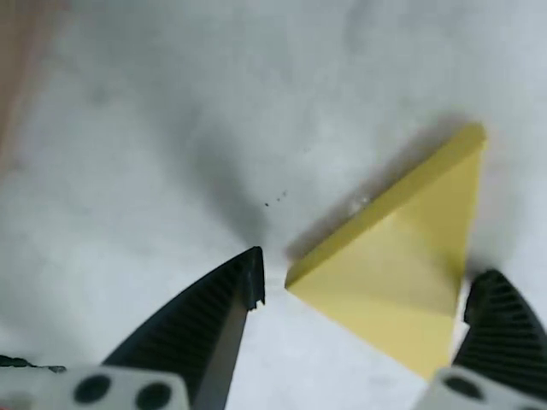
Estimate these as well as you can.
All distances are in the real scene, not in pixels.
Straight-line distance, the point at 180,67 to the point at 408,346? 108 mm.
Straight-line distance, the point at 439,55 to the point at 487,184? 33 mm.
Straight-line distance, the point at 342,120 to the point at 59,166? 88 mm.
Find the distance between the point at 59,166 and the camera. 119 mm.
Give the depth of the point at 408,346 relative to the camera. 127 mm.
